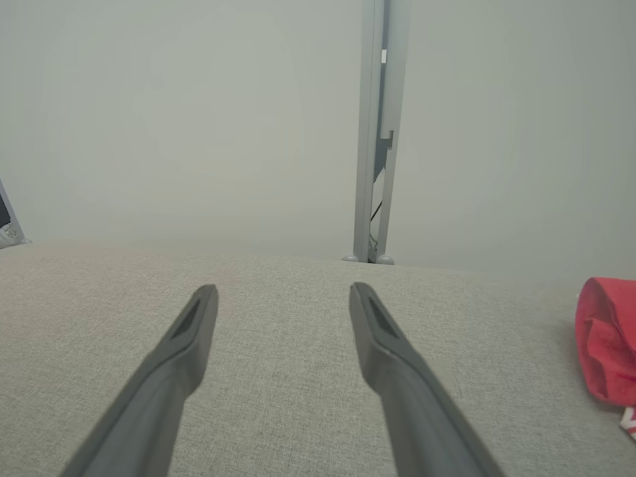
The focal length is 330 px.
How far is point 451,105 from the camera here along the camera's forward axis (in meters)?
0.614

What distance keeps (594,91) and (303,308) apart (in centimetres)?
59.2

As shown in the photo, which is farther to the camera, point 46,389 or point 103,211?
point 103,211

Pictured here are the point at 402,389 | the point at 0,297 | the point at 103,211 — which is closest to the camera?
the point at 402,389

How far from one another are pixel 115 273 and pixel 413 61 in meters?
0.589

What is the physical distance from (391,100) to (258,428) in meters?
0.593

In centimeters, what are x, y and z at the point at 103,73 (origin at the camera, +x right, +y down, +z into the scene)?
(-46.1, -35.9, 67.7)

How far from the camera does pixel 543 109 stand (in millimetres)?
590

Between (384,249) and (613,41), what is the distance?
48.1 cm

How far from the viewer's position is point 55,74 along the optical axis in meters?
0.694

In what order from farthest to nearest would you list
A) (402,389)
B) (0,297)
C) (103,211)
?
(103,211)
(0,297)
(402,389)

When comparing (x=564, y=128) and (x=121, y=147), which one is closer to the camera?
(x=564, y=128)

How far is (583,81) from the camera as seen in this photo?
56.5cm

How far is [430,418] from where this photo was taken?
6.5 cm

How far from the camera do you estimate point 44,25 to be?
659 mm

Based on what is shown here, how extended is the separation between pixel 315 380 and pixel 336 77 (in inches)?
21.68

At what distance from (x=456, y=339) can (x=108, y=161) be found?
82.1cm

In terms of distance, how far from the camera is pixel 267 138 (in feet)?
2.212

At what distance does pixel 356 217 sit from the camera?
27.84 inches

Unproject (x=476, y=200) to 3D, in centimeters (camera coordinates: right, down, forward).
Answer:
(29.7, -7.1, 66.2)

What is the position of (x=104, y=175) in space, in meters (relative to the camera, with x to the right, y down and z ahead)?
(-0.525, -0.158, 0.762)

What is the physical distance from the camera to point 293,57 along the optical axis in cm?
61.8
